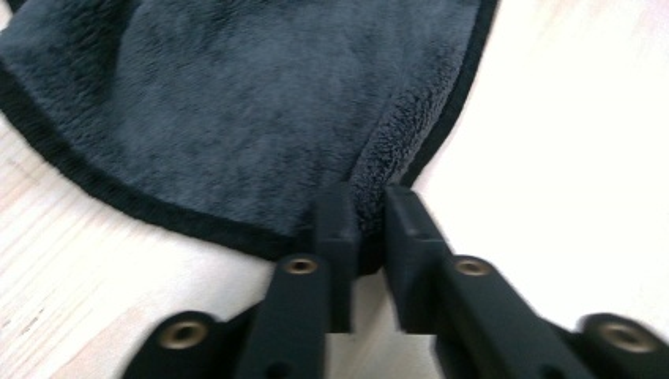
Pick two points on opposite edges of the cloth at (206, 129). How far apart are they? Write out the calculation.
Actual span ≈ 12.8 cm
Endpoints: (19, 129), (448, 129)
Span in pixels = 448 - 19 = 429 px
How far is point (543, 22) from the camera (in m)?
0.144
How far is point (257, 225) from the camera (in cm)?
9.8
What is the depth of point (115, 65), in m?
0.115
